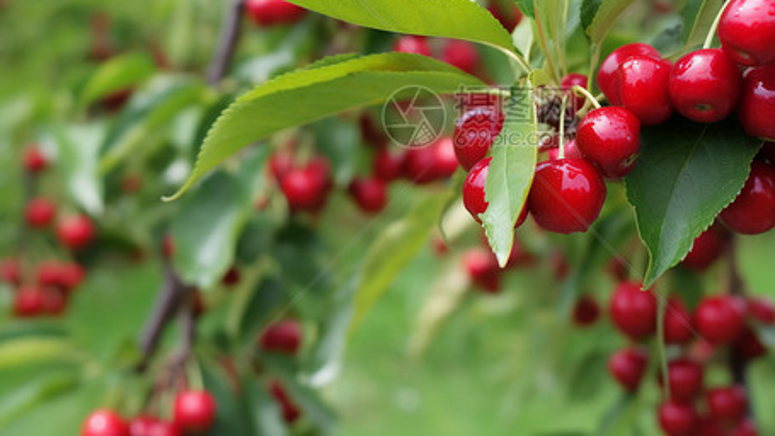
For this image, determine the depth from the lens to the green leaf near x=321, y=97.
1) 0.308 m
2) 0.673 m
1
